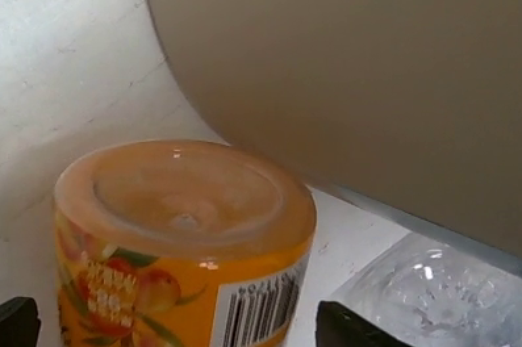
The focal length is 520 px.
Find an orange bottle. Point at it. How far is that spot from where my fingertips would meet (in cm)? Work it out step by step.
Where the fingertips would meet: at (173, 310), depth ≈ 14.9 cm
Orange bottle: at (175, 313), depth ≈ 10.3 cm
Ahead = object depth - fingertip depth = 10.3 - 14.9 = -4.6 cm
Right of the fingertips ≈ 0.2 cm
Down from the fingertips ≈ -0.5 cm
Straight-line distance = √(ahead² + right² + down²) = √((-4.6)² + 0.2² + (-0.5)²) = 4.6 cm
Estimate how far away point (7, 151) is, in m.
0.15
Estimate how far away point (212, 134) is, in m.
0.17
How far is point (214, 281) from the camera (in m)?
0.10
